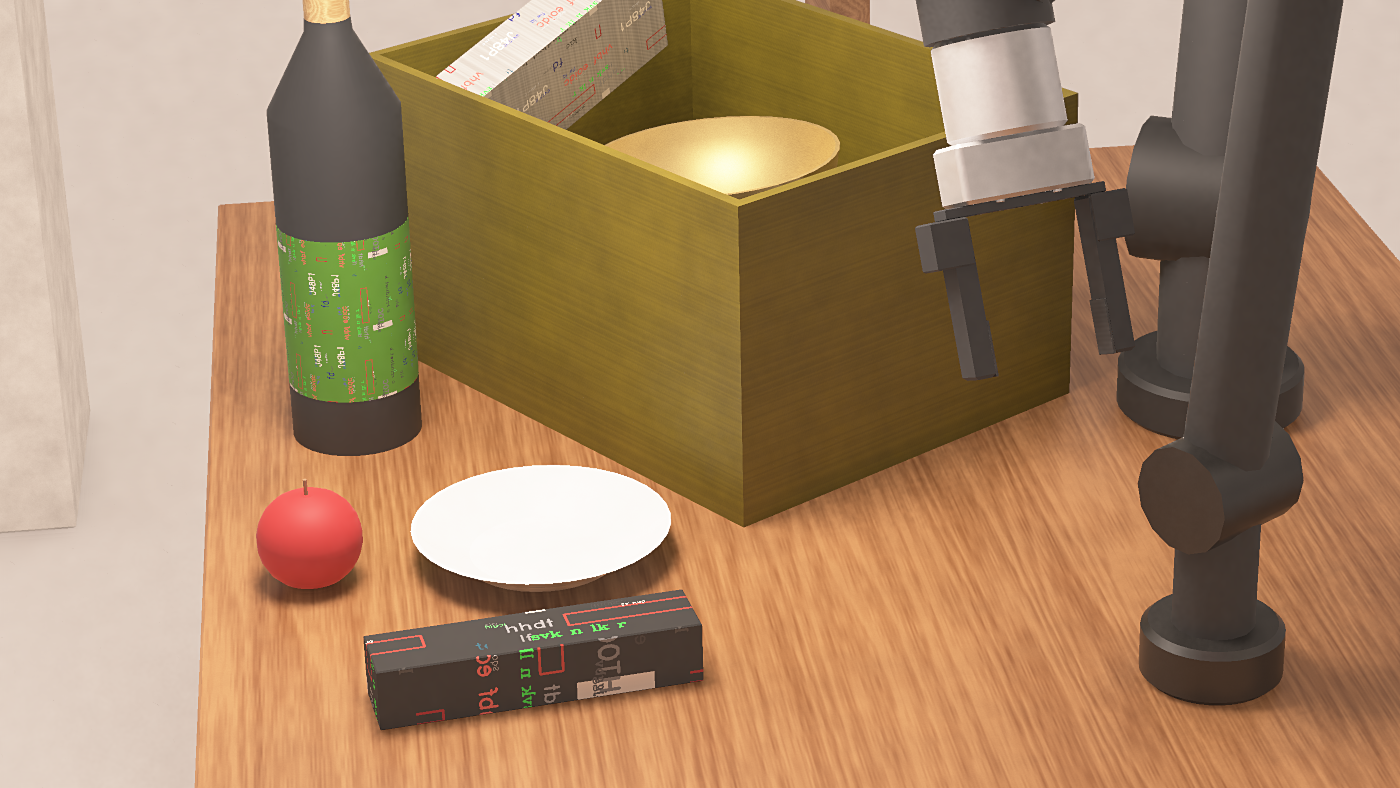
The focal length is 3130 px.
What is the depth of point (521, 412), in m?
2.16
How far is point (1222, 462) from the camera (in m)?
1.73
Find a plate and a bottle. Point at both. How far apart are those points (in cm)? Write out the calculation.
Plate: at (541, 526), depth ~ 199.7 cm
Bottle: at (343, 243), depth ~ 204.1 cm
Difference in the image plane ~ 22.5 cm
Depth difference = 204.1 - 199.7 = 4.4 cm
Straight-line distance = sqrt(difference in the image plane**2 + depth difference**2) = sqrt(22.5**2 + 4.4**2) = 22.9 cm
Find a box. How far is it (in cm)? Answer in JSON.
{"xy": [561, 55], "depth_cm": 216.5}
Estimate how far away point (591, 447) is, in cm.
210.6
